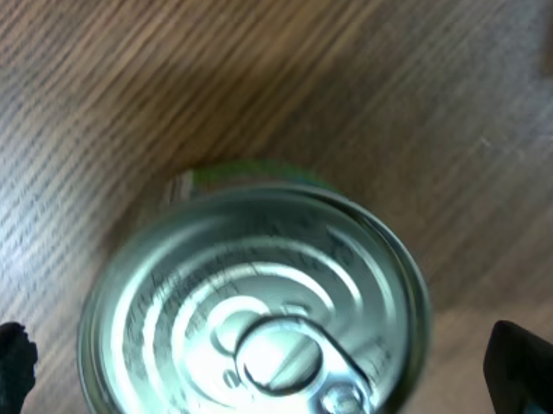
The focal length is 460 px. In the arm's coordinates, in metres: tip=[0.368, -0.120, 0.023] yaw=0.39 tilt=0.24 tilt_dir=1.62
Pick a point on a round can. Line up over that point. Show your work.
Round can: at (254, 332)
Spot straight below the gripper: (254, 342)
Error right in the picture ≈ 0.000 m
Error up in the picture ≈ 0.002 m
Picture right, in the arm's axes = (cos(yaw), sin(yaw)) = (cos(0.39), sin(0.39)) = (0.925, 0.380)
Picture up, in the arm's axes = (-sin(yaw), cos(yaw)) = (-0.380, 0.925)
Move = error right * picture right + error up * picture up = 0.000 * (0.925, 0.380) + 0.002 * (-0.380, 0.925) = (-0.001, 0.002) m
Target = tip + move = (0.368, -0.120) + (-0.001, 0.002) = (0.367, -0.118) m
Length of the move = sqrt((-0.001)^2 + 0.002^2) = 0.002 m
Lined up before moving (within 0.02 m)? 0.002 < 0.02, so yes
